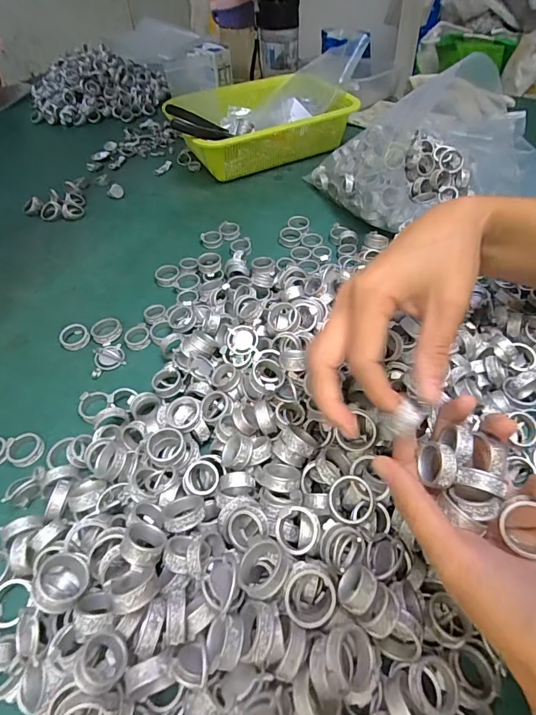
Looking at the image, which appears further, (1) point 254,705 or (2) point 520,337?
(2) point 520,337

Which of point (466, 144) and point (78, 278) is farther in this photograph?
point (466, 144)

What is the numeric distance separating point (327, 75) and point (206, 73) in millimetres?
218

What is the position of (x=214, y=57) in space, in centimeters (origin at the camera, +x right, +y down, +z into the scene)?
(-9.2, -52.2, 67.6)

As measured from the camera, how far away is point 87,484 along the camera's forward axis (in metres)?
0.316

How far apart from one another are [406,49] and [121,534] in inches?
44.62

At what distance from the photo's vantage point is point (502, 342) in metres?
0.323

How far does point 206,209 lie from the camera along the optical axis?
0.552m

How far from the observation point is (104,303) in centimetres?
45.0

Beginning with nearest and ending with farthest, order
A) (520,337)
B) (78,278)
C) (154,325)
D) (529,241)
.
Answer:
(529,241) < (520,337) < (154,325) < (78,278)

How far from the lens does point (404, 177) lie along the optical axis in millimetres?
469

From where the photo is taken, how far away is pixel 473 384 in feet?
1.014

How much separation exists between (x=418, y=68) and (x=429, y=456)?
1795mm

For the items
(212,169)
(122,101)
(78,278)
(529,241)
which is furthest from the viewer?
(122,101)

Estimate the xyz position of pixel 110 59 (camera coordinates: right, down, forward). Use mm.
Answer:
(-323, -616, 812)

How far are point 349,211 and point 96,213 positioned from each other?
34.4 cm

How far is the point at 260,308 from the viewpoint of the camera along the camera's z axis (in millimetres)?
390

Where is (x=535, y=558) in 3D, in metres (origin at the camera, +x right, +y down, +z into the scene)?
(0.127, 0.093, 0.207)

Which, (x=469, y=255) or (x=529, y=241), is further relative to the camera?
(x=529, y=241)

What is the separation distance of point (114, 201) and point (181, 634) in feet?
1.768

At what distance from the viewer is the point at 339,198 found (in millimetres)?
518

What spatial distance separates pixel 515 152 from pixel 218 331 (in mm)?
535

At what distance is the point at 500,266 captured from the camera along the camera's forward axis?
275 millimetres
